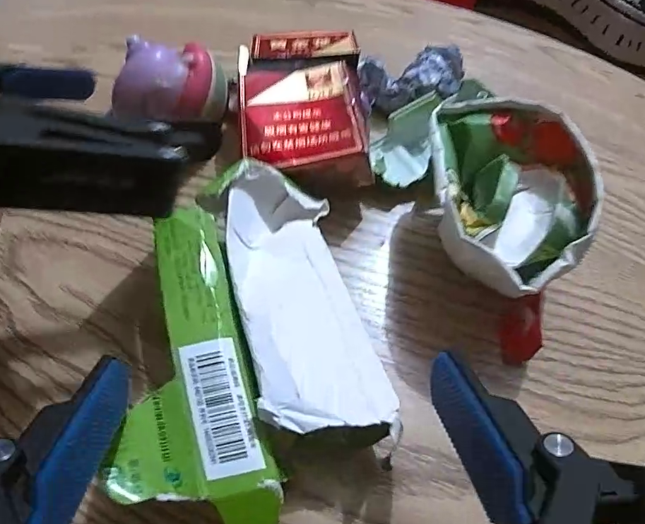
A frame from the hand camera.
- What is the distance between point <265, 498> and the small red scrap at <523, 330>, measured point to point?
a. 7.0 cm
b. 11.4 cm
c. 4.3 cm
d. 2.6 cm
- b
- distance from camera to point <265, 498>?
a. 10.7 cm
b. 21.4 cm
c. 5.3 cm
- a
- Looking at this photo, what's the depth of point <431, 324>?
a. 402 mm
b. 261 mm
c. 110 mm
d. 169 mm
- d
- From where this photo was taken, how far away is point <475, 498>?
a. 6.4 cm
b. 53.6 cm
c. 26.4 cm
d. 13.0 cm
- d
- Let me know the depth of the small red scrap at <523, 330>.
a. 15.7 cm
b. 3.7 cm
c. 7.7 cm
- a
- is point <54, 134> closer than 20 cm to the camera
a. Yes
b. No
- a
